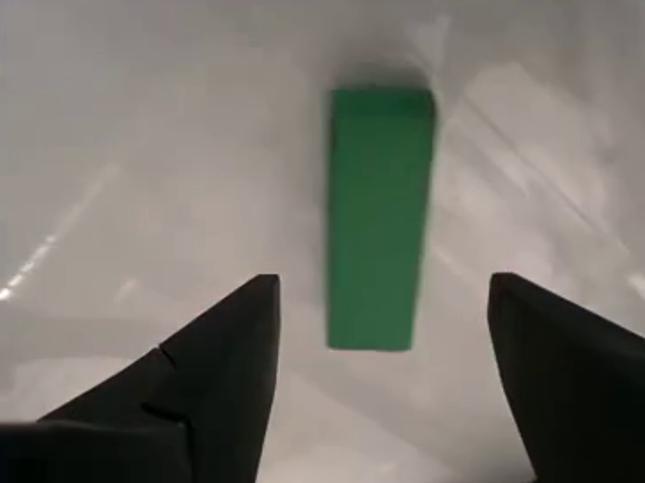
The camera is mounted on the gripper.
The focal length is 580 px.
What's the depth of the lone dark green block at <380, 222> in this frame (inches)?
Around 5.7 inches
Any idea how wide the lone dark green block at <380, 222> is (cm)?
Around 2.5 centimetres
